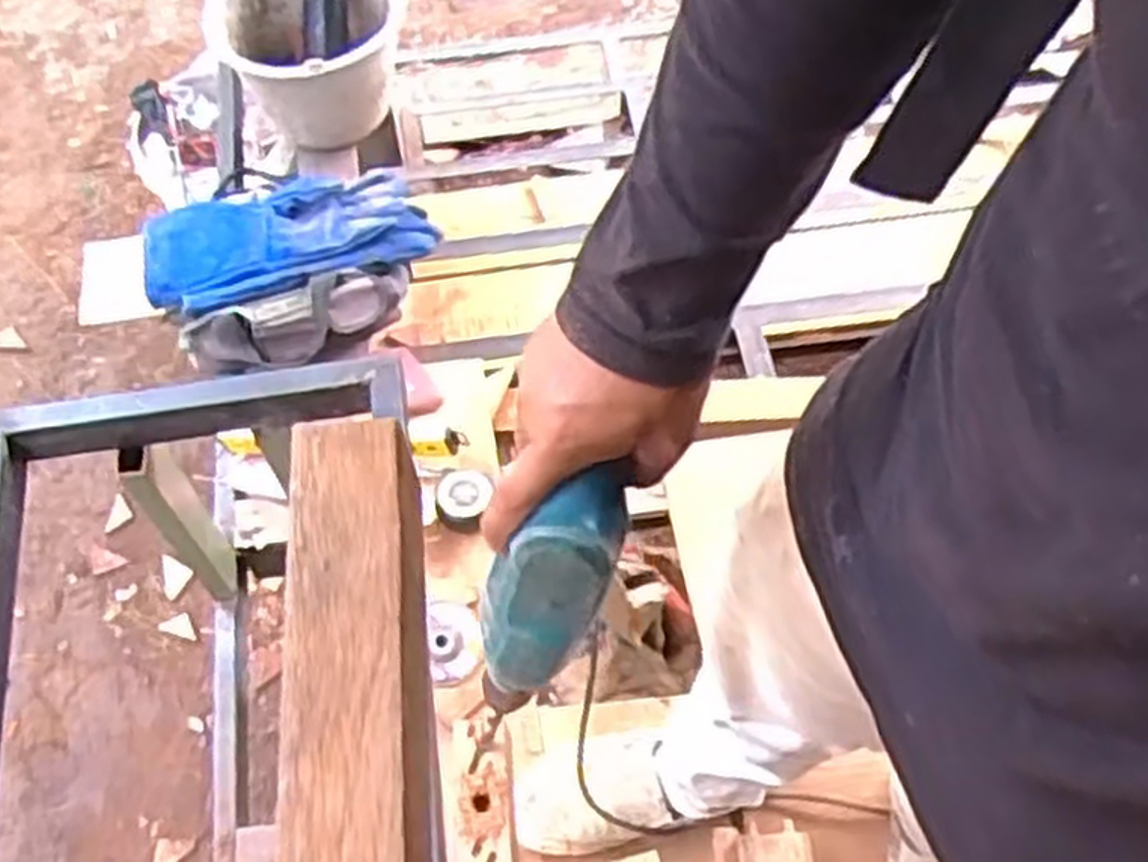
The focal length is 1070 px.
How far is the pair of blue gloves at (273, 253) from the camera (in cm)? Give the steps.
Edges: (143, 286), (425, 211)
Real size ~ 39.6 cm
Size in the image = sqrt((425 - 143)**2 + (286 - 211)**2) = 292 px
Depth = focal length * real size / size in the image = 1070 * 39.6 / 292 = 145.1 cm
